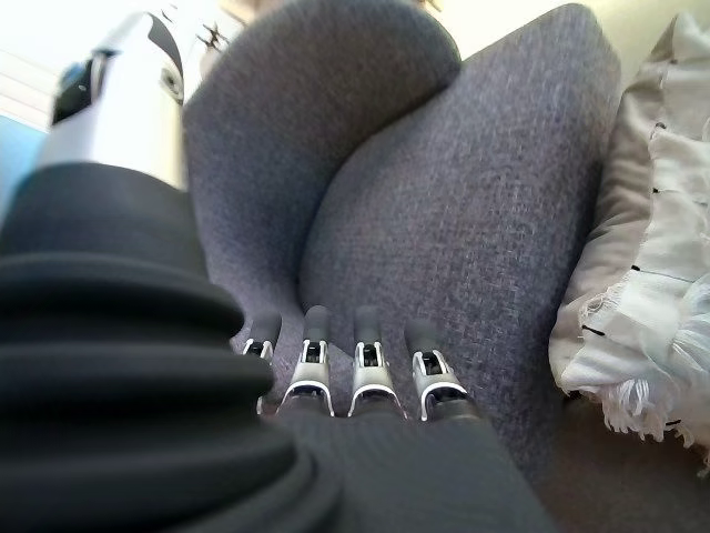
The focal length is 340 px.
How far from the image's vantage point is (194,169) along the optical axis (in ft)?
2.518

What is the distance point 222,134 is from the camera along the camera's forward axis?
77.5 centimetres

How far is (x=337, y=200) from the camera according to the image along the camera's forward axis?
2.522 feet

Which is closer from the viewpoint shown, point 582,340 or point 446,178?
point 582,340

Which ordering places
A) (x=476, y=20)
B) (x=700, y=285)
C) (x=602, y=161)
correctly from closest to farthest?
1. (x=700, y=285)
2. (x=602, y=161)
3. (x=476, y=20)

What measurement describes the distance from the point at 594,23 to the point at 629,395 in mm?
431

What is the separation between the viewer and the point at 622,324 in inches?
11.43

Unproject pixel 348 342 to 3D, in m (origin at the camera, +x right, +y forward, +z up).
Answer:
(0.029, 0.528, -0.149)

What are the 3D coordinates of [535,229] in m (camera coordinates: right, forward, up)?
(0.220, 0.375, 0.017)

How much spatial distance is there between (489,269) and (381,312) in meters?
0.165

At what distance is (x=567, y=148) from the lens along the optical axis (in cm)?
39.5

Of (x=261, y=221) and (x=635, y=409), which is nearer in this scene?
(x=635, y=409)

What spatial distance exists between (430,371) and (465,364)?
27.4 centimetres

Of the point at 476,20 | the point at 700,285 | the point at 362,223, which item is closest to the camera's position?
the point at 700,285

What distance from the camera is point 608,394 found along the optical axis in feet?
0.956

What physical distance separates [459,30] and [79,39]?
57.43 inches

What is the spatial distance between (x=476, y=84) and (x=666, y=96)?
0.761 ft

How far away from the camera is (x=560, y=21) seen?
45.3 centimetres

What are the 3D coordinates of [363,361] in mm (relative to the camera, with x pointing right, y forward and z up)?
(14, 143, -48)

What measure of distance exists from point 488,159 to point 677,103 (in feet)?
0.563

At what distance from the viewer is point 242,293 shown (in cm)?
62.2

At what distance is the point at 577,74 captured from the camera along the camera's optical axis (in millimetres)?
416

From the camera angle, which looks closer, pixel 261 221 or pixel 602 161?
pixel 602 161
